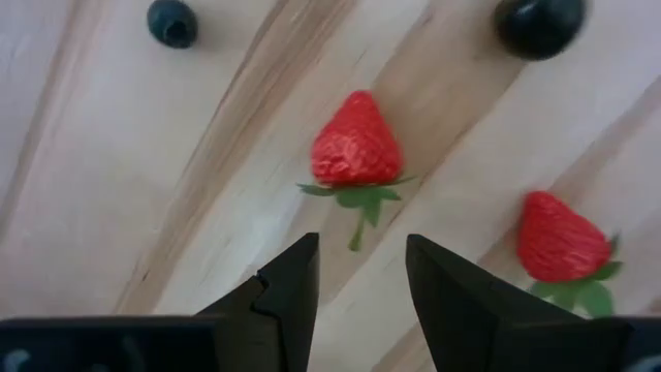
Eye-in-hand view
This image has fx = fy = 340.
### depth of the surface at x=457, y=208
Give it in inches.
It's about 6.0 in away.

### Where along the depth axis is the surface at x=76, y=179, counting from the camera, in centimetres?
I'd say 16.0 cm.

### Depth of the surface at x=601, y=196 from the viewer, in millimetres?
About 148 mm.

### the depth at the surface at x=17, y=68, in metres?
0.138 m.

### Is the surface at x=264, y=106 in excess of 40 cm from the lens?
no

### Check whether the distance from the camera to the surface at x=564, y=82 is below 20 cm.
yes

